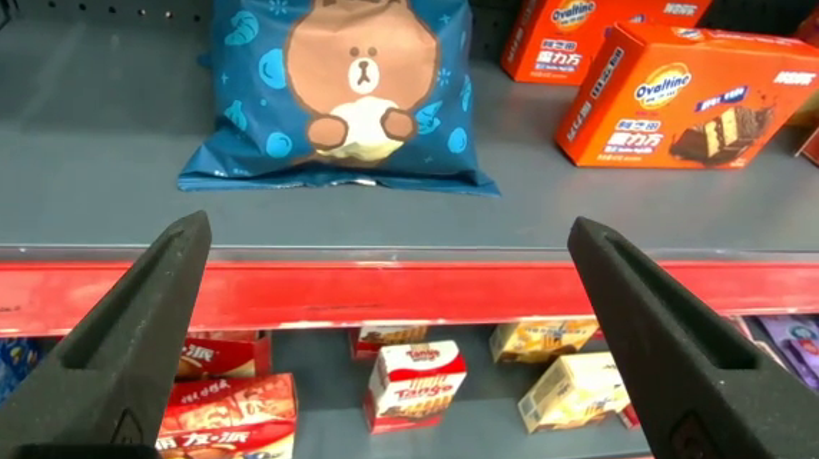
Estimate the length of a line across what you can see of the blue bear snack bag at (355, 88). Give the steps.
True size ~ 16.9 cm
Edges: (213, 86), (471, 90)
Apparent size = sqrt((471 - 213)**2 + (90 - 86)**2) = 258 px
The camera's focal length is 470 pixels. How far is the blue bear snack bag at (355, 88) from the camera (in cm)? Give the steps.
Depth = focal length * true size / apparent size = 470 * 16.9 / 258 = 30.8 cm
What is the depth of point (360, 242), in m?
0.287
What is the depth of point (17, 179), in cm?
27.9
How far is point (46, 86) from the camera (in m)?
0.352
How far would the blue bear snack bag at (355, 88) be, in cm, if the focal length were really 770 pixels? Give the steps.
Depth = focal length * true size / apparent size = 770 * 16.9 / 258 = 50.4 cm
